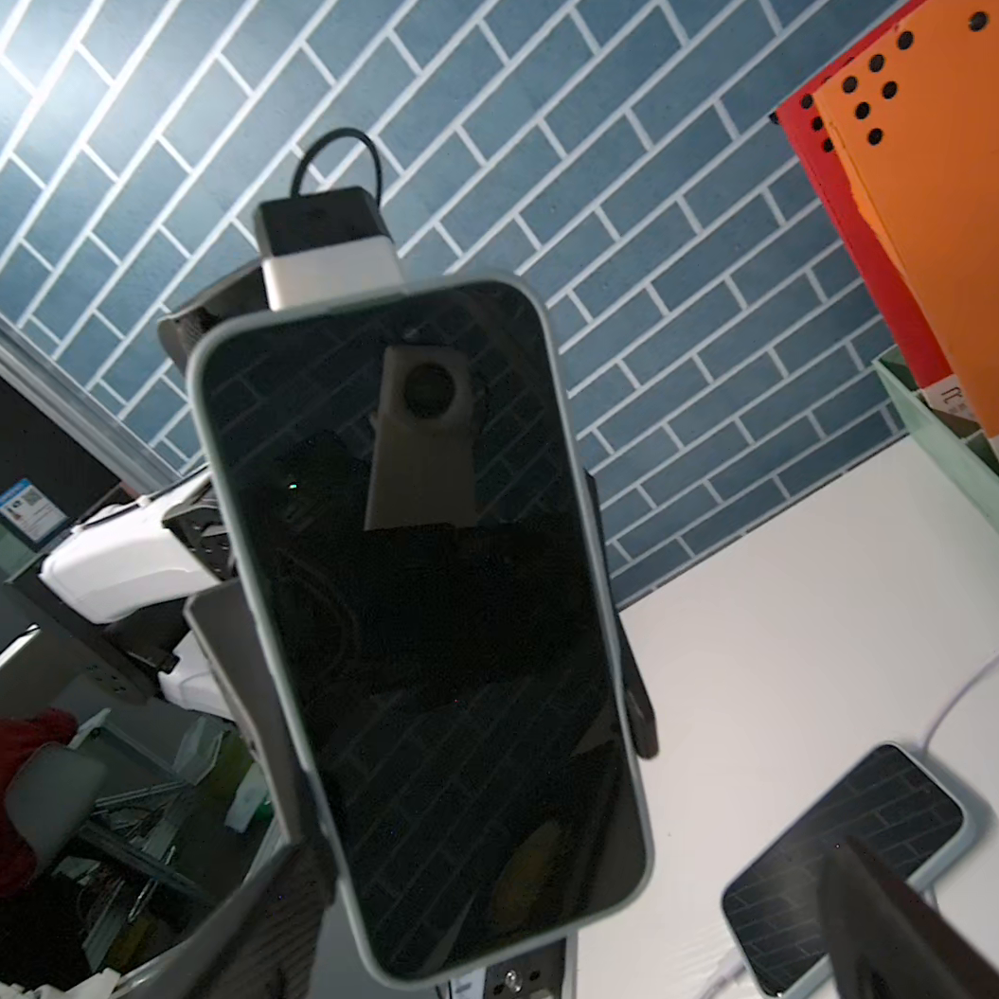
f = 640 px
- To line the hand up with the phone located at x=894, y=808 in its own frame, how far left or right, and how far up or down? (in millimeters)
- Right by 198 millimeters, down by 228 millimeters.
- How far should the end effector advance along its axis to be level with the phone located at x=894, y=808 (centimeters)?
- 19.8 centimeters.
